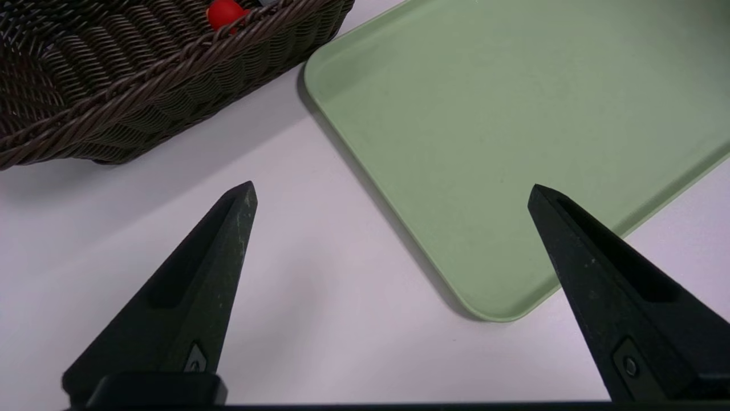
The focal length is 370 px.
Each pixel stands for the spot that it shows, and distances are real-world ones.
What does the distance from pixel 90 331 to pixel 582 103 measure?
429 mm

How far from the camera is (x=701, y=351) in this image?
0.064 m

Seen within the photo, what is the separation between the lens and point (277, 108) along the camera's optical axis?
0.315 meters

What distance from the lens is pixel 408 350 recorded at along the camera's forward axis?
26.0 cm

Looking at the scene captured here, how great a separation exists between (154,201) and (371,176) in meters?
0.174

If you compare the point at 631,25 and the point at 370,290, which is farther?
the point at 631,25

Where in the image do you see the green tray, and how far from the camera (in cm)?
[513, 115], 31.1 cm

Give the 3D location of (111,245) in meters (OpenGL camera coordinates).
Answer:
(-0.195, -0.029, -0.281)

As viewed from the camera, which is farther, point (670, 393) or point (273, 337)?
point (273, 337)

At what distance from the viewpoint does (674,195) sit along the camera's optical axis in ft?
0.929

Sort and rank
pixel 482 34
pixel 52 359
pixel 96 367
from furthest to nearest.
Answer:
1. pixel 482 34
2. pixel 52 359
3. pixel 96 367

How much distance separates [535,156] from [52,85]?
0.402 meters

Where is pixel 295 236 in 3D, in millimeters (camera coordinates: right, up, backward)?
(-53, -22, -283)

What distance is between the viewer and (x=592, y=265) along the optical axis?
8.9 centimetres

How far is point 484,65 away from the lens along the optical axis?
326mm

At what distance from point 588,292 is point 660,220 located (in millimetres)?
264

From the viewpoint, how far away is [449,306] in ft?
0.880

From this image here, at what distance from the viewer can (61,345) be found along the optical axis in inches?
10.25

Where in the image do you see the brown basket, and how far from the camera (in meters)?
[114,97], 0.203 meters
